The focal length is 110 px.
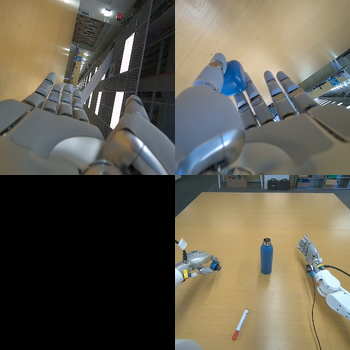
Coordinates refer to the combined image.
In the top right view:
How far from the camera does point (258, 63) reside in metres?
0.42

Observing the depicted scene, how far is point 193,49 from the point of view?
0.20 metres

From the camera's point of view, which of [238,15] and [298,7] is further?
[298,7]

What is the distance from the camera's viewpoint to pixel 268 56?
0.42 metres

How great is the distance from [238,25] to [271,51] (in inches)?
7.40

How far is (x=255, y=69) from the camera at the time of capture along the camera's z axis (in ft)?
1.43

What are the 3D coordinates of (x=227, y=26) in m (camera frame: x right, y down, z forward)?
(-0.071, -0.112, 0.211)

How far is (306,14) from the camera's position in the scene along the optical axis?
348mm

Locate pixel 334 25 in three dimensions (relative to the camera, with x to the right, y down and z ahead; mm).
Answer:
(305, -245, 558)

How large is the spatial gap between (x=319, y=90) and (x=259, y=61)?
20.674ft

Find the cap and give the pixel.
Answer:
(231, 80)

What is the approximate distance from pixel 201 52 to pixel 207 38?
0.03 metres

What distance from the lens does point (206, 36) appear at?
0.20 meters

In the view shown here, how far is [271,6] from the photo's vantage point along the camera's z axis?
245 mm

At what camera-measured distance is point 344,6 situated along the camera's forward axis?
463mm

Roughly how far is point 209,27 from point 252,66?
0.726 ft

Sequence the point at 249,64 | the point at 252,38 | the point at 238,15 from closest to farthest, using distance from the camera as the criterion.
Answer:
1. the point at 238,15
2. the point at 252,38
3. the point at 249,64

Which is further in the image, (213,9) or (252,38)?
(252,38)
